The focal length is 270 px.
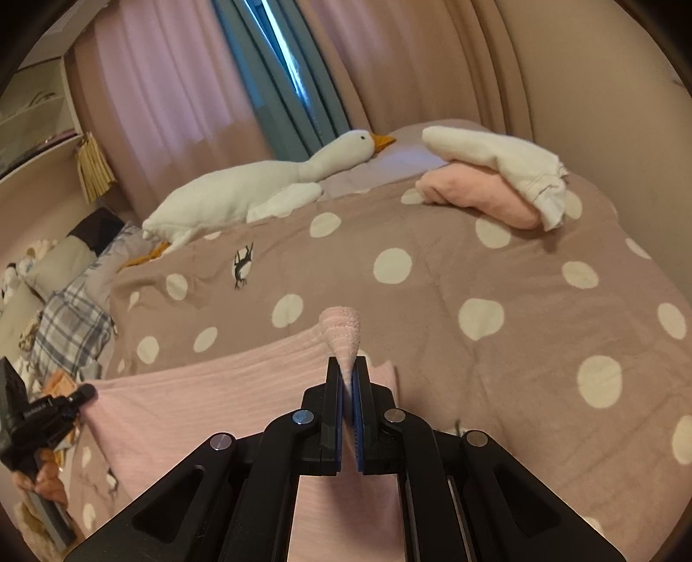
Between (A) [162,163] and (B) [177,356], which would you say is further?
(A) [162,163]

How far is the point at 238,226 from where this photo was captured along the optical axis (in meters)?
0.61

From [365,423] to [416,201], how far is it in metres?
0.50

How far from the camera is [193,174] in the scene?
3.838 ft

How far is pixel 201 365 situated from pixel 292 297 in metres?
0.29

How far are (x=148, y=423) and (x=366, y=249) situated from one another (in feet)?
1.39

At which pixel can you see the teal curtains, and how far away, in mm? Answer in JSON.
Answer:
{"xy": [281, 87], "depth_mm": 892}

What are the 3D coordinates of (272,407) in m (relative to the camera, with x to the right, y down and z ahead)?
(-0.050, 0.076, 0.169)

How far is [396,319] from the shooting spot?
37.8 centimetres

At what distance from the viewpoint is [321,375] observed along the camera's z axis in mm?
177

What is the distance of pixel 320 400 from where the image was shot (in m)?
0.09

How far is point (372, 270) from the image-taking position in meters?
0.46

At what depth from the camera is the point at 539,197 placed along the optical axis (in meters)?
0.30

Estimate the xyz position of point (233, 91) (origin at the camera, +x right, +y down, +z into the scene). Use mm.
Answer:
(-530, -981, 904)

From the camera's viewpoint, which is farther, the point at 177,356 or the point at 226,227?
the point at 226,227

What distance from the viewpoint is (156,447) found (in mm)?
162

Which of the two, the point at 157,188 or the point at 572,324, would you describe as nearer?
the point at 572,324

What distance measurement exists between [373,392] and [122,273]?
2.804ft
